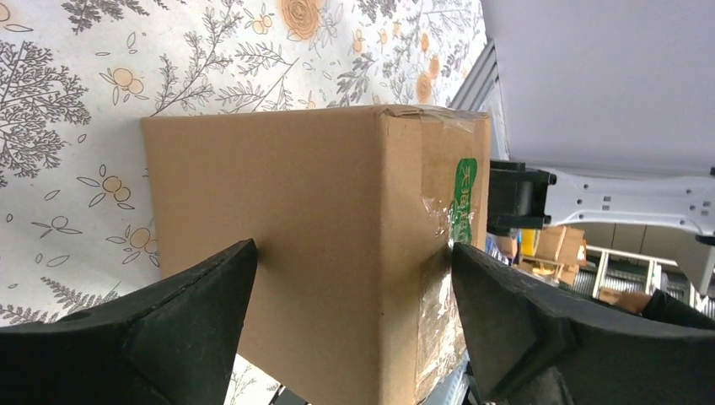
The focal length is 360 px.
Turning the photo upside down by spinning it 180 degrees, on which side would the green sticker at (465, 176) appear, right or left?
(1) right
(2) left

(2)

If the green sticker at (465, 176) must leave the photo by the nearest side, which way does it travel, right or left?
(1) left
(2) right

(2)

